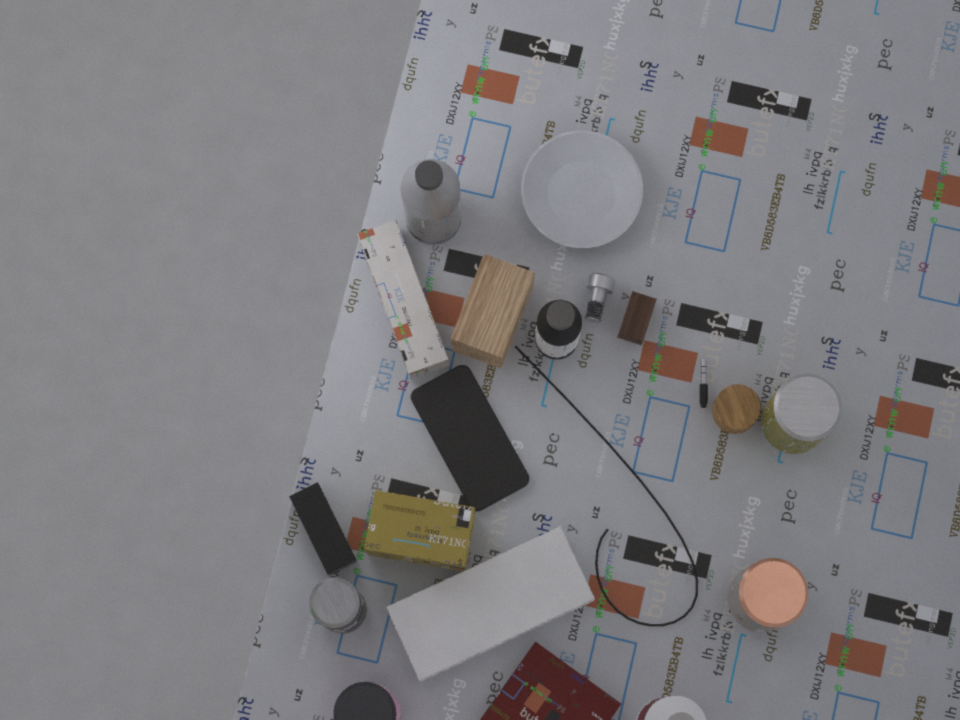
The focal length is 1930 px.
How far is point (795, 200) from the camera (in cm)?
224.8
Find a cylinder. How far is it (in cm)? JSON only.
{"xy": [736, 409], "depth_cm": 216.8}
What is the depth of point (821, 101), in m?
2.270
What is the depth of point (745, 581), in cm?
205.6
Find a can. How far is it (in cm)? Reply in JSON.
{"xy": [768, 595], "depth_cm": 205.3}
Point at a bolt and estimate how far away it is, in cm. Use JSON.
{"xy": [598, 295], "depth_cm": 220.2}
